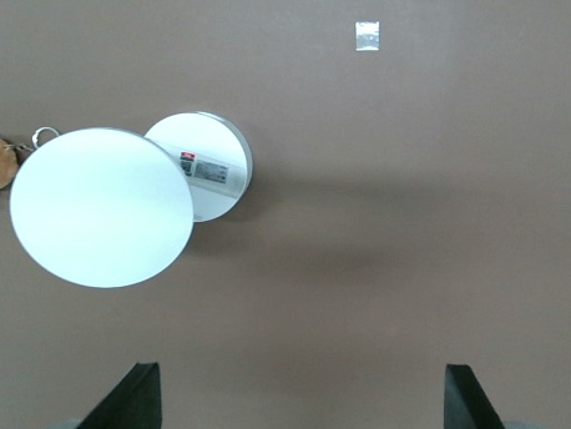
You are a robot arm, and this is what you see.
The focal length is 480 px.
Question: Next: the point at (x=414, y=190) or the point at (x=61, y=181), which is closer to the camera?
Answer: The point at (x=61, y=181).

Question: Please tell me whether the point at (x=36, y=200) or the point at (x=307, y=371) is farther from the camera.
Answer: The point at (x=307, y=371).

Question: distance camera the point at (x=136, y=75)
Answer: 534 millimetres.

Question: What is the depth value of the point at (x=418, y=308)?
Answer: 580 millimetres.

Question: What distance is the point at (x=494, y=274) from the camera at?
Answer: 561 millimetres.

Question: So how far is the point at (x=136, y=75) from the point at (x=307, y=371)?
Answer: 402 millimetres.

